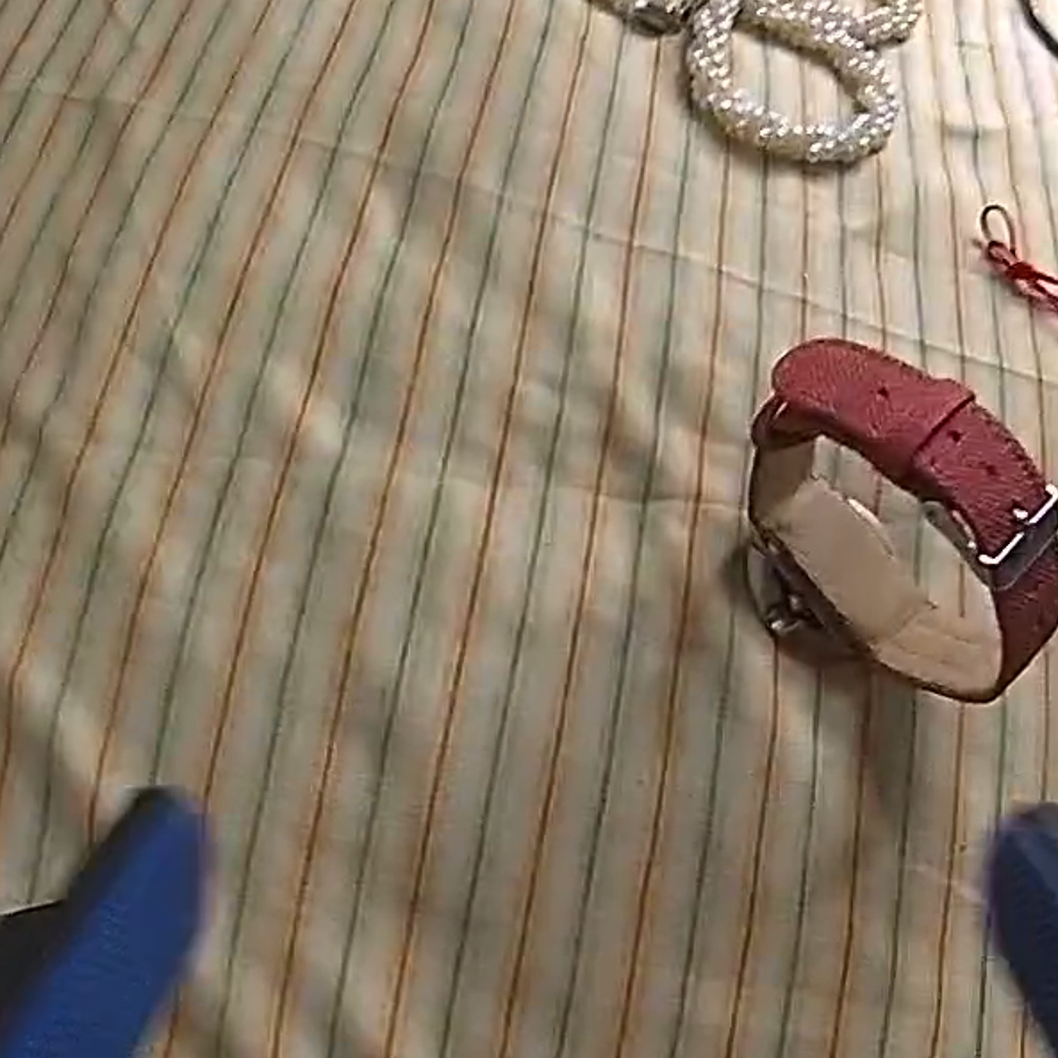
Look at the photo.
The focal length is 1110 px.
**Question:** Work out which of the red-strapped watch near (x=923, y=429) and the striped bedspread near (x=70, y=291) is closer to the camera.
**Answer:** the red-strapped watch

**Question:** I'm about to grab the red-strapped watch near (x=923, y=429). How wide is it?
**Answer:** 5.9cm

